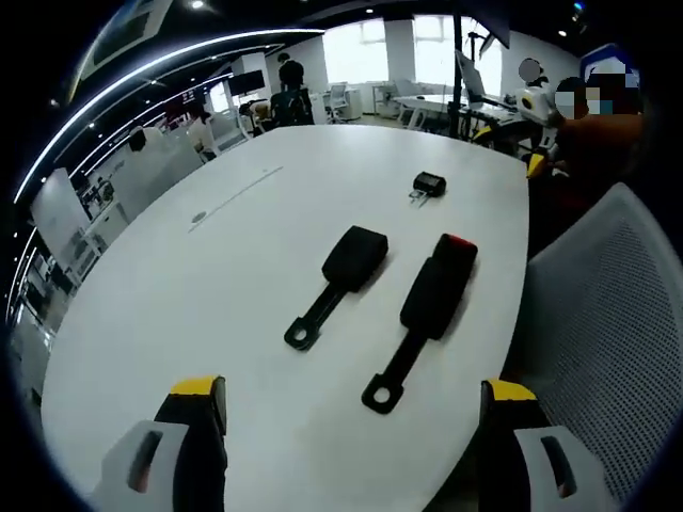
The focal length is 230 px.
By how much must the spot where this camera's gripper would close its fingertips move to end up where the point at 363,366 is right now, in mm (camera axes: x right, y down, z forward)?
(7, 29, 81)

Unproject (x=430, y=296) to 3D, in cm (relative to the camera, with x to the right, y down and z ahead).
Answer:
(7.3, 2.3, 20.2)

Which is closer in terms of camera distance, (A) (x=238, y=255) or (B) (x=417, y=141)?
(A) (x=238, y=255)

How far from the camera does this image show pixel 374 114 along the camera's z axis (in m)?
3.613

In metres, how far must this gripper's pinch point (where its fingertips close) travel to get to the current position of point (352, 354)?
0.093

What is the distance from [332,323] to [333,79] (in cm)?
511.4

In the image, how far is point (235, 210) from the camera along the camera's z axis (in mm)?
407

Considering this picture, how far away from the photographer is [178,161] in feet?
2.418

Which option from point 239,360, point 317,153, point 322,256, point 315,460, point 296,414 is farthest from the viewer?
point 317,153

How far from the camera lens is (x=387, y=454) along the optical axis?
0.140 m

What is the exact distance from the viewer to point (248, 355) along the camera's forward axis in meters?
0.212

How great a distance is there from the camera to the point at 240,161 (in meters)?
0.635

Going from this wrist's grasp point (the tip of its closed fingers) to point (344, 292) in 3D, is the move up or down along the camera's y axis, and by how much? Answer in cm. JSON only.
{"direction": "up", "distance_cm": 3.5}

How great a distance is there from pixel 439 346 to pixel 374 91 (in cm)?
464.9

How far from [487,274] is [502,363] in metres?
0.114

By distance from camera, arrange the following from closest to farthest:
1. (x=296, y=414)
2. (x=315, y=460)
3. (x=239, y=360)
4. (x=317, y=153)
1. (x=315, y=460)
2. (x=296, y=414)
3. (x=239, y=360)
4. (x=317, y=153)

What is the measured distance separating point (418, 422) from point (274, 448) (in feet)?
0.427

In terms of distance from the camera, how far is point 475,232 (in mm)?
297

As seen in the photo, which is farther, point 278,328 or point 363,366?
point 278,328

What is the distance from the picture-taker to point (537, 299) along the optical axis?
0.196 meters

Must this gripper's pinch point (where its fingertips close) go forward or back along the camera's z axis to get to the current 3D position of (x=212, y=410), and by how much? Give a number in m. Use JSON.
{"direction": "back", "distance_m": 0.049}

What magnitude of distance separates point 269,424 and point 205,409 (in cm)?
13.5

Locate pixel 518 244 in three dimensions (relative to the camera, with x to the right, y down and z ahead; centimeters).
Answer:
(25.0, -4.0, 27.2)

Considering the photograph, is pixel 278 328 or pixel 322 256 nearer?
pixel 278 328

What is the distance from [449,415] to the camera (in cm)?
15.5

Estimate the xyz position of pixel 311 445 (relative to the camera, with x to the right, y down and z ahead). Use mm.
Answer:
(-36, 150, 151)

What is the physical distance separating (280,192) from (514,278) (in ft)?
1.442
